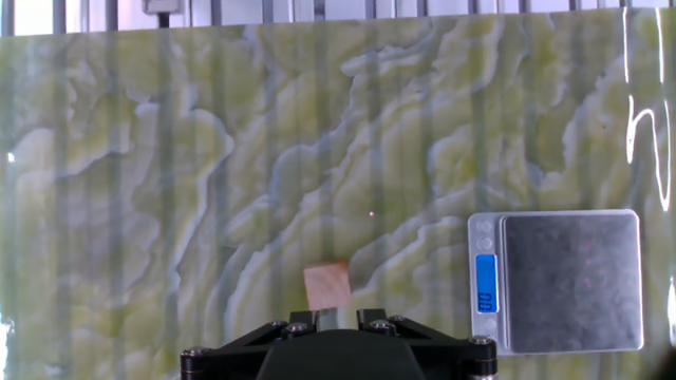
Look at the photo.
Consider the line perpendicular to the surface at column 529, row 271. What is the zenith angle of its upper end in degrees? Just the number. 3
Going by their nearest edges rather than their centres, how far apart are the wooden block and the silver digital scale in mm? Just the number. 91
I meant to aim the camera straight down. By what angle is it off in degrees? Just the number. 3
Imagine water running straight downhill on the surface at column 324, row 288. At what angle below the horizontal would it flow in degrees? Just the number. 1
